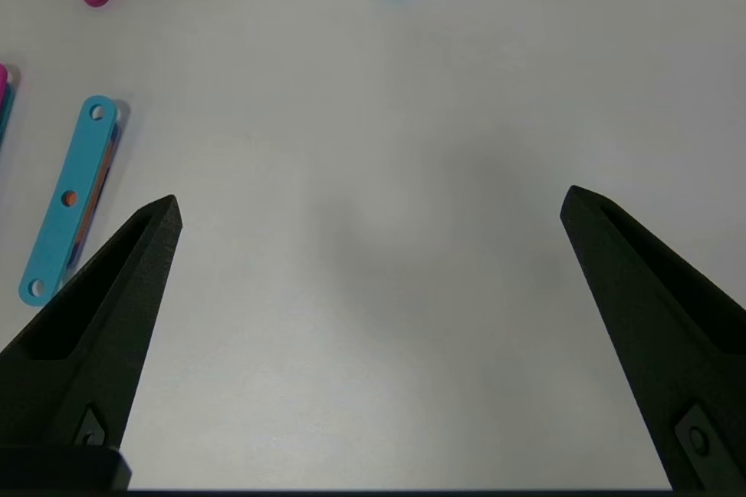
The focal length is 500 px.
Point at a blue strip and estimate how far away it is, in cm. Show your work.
Position in the image: (51, 252)
Edges: (34, 305), (107, 98)
Span in the image = sqrt((107 - 34)^2 + (305 - 98)^2) = 219 px
Real span: about 11.7 cm
Depth = focal length * real span / span in the image = 500 * 11.7 / 219 = 26.7 cm
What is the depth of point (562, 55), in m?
0.271
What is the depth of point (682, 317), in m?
0.081
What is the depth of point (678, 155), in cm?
25.6
